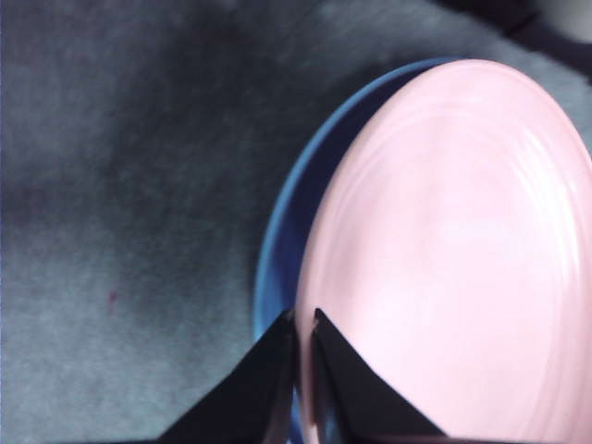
Q: Range to point (438, 331) in centimeters? Just the number.
A: 18.7
Q: How much deeper does point (460, 195) sit in the image than point (28, 105) in centimeters? Just the number.
A: 6.2
Q: Verify: point (455, 199) has smaller depth from the camera than point (355, 189).
A: no
Q: how far is point (460, 195) from point (508, 199) in real life
[centimeters] Just the number.
A: 3.5
Q: Estimate depth: point (508, 199). [centimeters] Just the number.
A: 21.0
